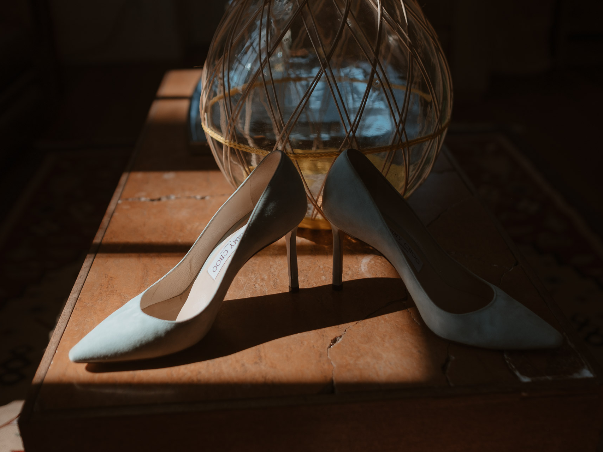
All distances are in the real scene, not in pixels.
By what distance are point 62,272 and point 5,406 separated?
1.19ft

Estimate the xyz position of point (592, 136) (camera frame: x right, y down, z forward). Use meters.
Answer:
(0.98, -0.30, 1.76)

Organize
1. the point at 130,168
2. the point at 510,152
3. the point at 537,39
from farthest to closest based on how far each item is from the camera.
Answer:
the point at 537,39 > the point at 510,152 > the point at 130,168

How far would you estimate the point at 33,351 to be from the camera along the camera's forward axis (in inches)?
35.5

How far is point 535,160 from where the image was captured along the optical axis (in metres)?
1.58

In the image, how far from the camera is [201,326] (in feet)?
1.80

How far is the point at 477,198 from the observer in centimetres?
87

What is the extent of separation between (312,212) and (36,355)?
0.53 meters

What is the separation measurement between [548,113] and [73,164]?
5.45ft

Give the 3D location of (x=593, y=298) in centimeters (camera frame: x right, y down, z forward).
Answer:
(55, 14, 99)

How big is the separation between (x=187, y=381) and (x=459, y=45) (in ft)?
6.18

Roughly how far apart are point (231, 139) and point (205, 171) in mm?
328

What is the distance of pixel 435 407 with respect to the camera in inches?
19.7

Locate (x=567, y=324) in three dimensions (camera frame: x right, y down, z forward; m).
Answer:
(0.30, 0.11, 0.58)

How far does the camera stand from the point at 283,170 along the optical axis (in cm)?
58

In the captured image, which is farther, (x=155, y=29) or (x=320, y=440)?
(x=155, y=29)

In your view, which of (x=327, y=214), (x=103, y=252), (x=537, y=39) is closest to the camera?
(x=327, y=214)

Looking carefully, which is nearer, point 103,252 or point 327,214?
point 327,214

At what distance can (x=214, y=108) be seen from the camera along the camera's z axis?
29.4 inches

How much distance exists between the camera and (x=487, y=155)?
1628 millimetres

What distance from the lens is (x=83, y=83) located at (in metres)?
2.39

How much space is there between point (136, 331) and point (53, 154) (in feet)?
4.42

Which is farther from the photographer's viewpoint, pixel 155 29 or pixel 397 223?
pixel 155 29
